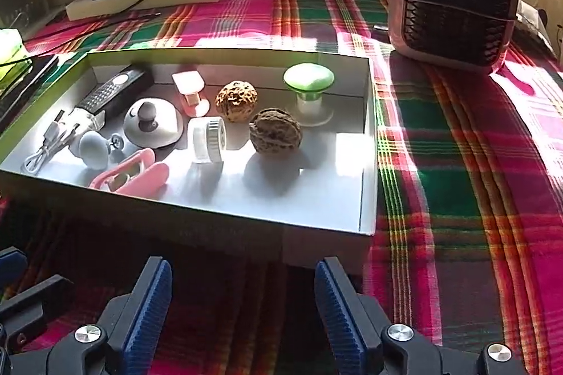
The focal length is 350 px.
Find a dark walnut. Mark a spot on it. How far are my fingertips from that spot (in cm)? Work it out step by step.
Where the fingertips would meet: at (242, 273), depth ≈ 12.9 cm
Dark walnut: at (275, 133), depth ≈ 20.0 cm
Forward = object depth − fingertip depth = 20.0 − 12.9 = 7.1 cm
Right of the fingertips ≈ 2.0 cm
Down from the fingertips ≈ -6.2 cm
Distance = √(forward² + right² + down²) = √(7.1² + 2.0² + (-6.2)²) = 9.6 cm
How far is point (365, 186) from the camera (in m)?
0.180
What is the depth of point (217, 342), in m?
0.144
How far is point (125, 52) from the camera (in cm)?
27.3
